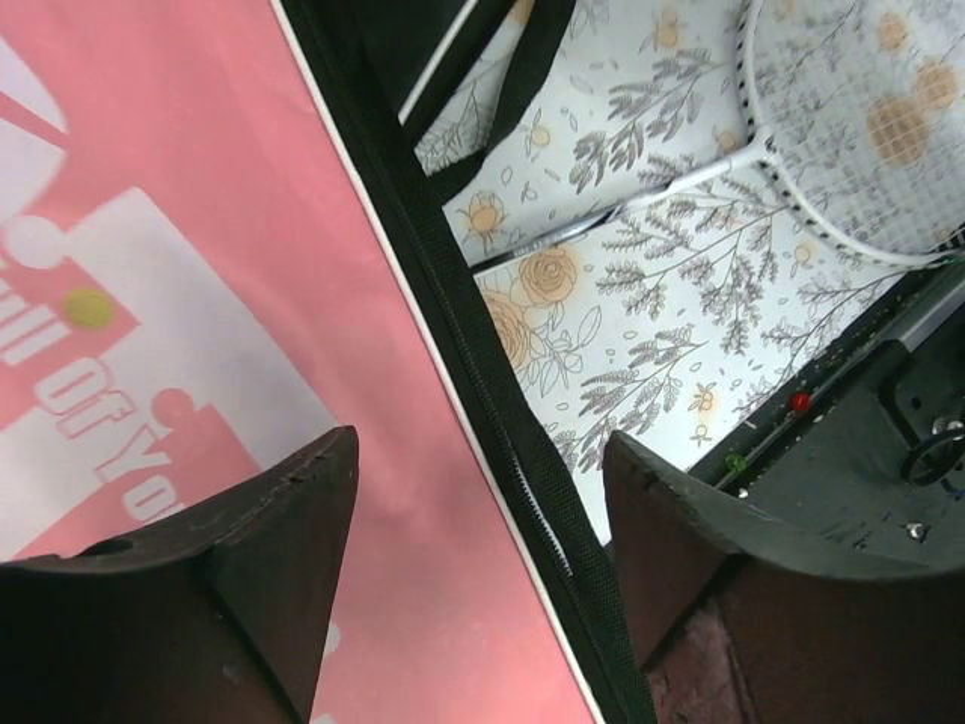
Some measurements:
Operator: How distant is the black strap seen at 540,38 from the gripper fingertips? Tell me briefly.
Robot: The black strap seen at 540,38 is 21.0 cm away.
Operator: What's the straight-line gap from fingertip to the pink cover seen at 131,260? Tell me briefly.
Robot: 13.5 cm in a straight line.
